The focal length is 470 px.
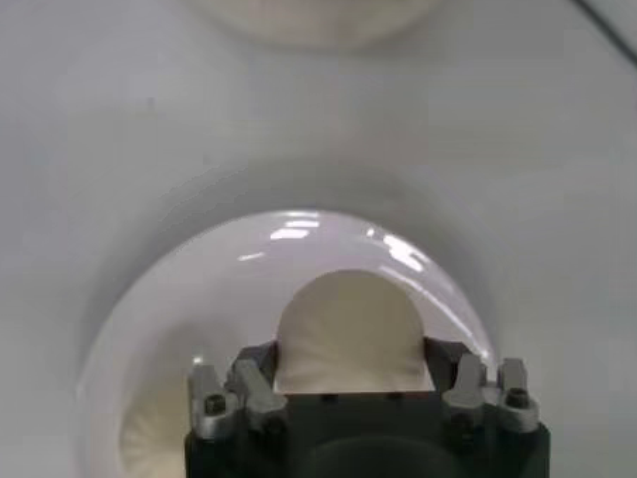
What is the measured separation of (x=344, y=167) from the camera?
1.192ft

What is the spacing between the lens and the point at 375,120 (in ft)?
1.207

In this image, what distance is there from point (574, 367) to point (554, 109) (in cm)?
21.6

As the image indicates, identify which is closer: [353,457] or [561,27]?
[353,457]

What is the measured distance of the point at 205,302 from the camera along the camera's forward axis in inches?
13.33

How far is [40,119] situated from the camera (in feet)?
1.136

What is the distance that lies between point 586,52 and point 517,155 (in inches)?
4.39

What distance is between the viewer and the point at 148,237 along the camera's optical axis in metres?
0.348

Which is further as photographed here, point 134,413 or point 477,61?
point 477,61

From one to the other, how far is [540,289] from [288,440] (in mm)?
299

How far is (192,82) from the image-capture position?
0.357 meters

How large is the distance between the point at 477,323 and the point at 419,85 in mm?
194

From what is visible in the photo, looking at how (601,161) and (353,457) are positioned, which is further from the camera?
(601,161)

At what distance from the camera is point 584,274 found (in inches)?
14.73

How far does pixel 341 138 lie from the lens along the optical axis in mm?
365

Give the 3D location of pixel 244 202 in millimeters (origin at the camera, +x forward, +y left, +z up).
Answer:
(355, 55, 27)

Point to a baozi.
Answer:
[350, 332]

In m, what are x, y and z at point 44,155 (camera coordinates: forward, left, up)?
(0.345, 0.198, 0.060)
